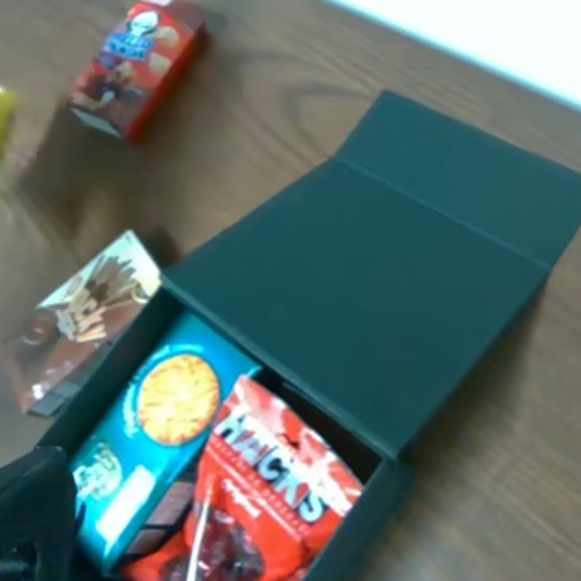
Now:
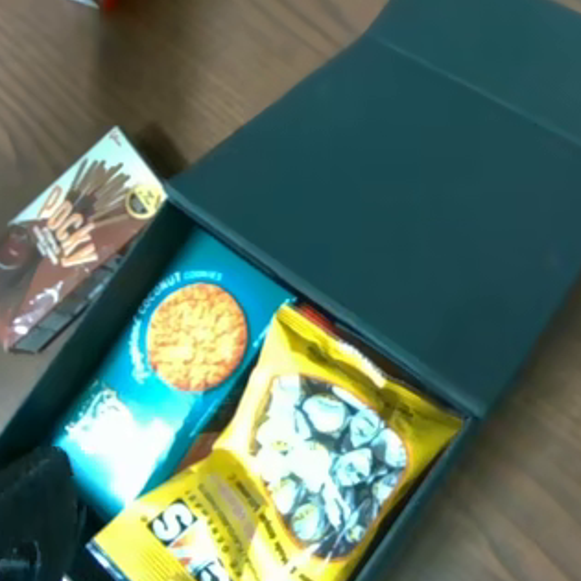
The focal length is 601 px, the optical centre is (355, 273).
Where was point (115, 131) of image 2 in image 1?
[128, 233]
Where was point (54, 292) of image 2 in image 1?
[69, 363]
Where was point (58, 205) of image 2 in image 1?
[77, 292]
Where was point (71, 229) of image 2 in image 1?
[86, 311]
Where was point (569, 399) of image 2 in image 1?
[489, 457]
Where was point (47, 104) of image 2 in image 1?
[77, 211]
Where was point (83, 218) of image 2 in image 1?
[97, 302]
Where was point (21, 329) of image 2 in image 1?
[38, 394]
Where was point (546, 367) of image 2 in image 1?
[471, 430]
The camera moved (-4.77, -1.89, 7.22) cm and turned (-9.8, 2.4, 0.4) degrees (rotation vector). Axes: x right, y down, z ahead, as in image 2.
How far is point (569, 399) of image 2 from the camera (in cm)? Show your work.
In image 1: (489, 457)
Lens distortion: small
Without the rotation = (489, 457) rotated by (9.8, -2.4, -0.4) degrees = (459, 347)
Shift in x = 459 - 569 = -110 px
Pixels from centre = 459 - 355 = 104 px
Depth = (focal length · move right - pixels from centre · move ahead) / shift = (601 · (-4.77) - 104 · 7.22) / (-110) = (-2866.77 - 750.88) / (-110) = -3617.65 / (-110) = 32.9 cm
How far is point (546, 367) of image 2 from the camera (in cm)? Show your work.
In image 1: (471, 430)
Lens distortion: small
Without the rotation = (471, 430) rotated by (9.8, -2.4, -0.4) degrees = (443, 322)
Shift in x = 443 - 546 = -103 px
Pixels from centre = 443 - 355 = 88 px
Depth = (focal length · move right - pixels from centre · move ahead) / shift = (601 · (-4.77) - 88 · 7.22) / (-103) = (-2866.77 - 635.36) / (-103) = -3502.13 / (-103) = 34.0 cm
